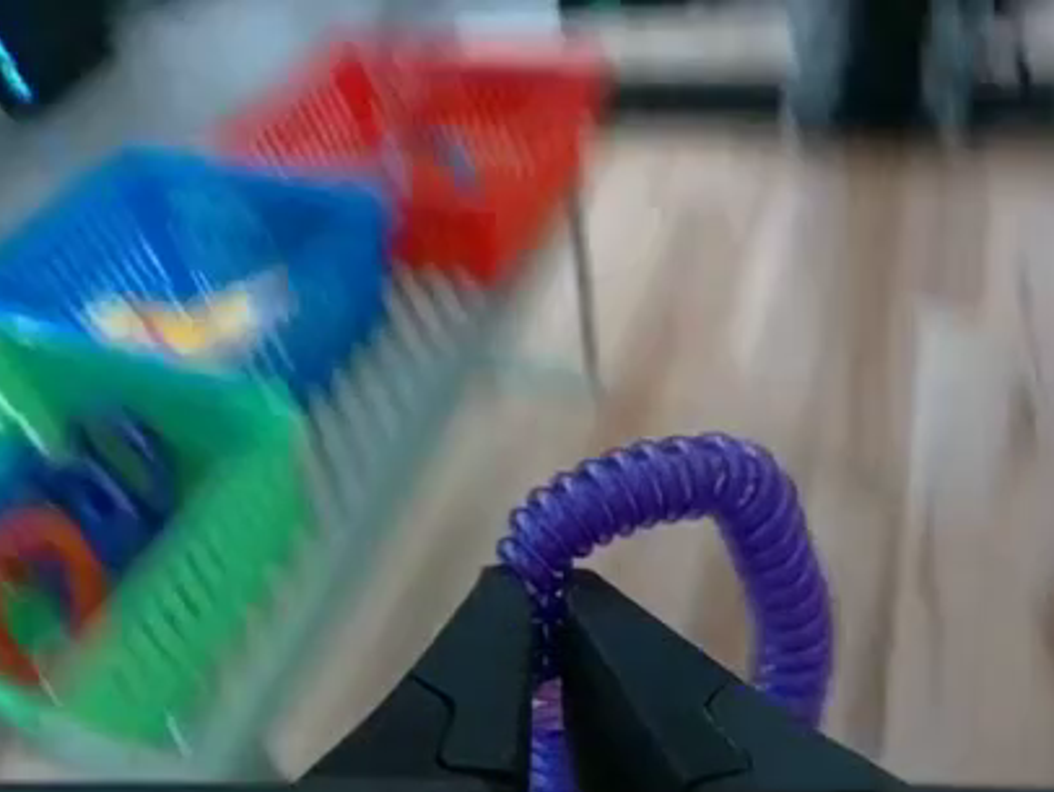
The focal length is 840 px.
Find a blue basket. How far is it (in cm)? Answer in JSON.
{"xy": [180, 229], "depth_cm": 39.8}
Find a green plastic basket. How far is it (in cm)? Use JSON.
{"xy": [1, 390], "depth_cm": 31.7}
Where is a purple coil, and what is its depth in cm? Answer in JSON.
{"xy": [676, 479], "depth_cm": 9.8}
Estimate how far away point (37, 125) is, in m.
3.146
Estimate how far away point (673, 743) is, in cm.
6.4
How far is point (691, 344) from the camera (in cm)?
49.7
